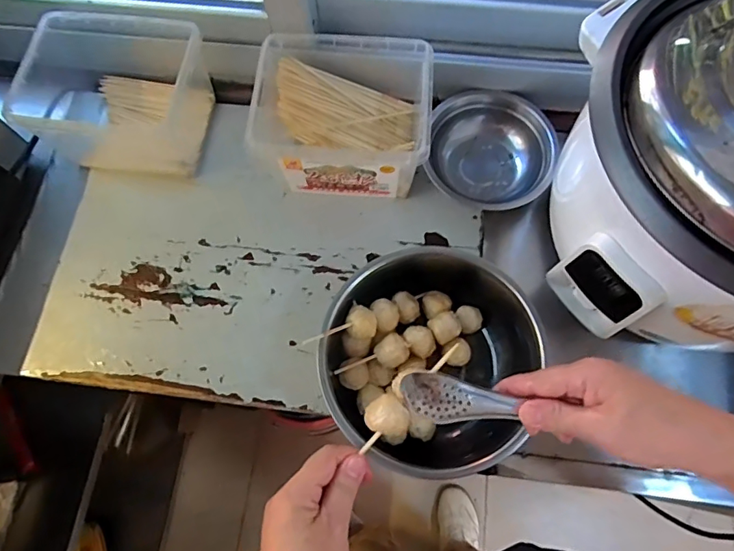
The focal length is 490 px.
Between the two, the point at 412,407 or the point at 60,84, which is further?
the point at 60,84

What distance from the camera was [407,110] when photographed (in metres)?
0.640

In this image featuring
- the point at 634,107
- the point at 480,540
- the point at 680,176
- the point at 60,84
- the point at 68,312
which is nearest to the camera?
the point at 680,176

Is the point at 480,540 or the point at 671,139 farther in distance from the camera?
the point at 480,540

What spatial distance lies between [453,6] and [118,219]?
0.497 meters

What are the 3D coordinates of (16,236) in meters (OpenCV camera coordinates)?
(-0.454, -0.051, 0.635)

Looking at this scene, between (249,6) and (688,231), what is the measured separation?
51.6cm

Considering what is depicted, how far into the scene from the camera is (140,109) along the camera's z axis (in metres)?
0.680

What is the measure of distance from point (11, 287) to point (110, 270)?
12.5 cm

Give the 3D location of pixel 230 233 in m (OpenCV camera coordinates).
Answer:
(-0.172, -0.053, 0.620)

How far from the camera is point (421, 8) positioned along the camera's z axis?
59.6cm

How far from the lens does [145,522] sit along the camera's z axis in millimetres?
1215

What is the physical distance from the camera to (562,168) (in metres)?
0.538

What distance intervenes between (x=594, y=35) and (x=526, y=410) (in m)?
0.353

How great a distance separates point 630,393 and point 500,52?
0.453m

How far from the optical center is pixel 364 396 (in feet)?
1.725

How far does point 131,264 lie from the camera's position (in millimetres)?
613

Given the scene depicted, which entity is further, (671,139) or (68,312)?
(68,312)

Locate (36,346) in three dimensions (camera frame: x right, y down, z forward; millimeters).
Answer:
(-397, 85, 587)

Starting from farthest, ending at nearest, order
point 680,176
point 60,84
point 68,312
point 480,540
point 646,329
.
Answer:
point 480,540
point 60,84
point 68,312
point 646,329
point 680,176

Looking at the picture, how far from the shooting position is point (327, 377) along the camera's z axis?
0.483 meters

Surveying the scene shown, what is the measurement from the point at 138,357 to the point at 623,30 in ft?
1.940

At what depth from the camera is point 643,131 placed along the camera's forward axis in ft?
1.185
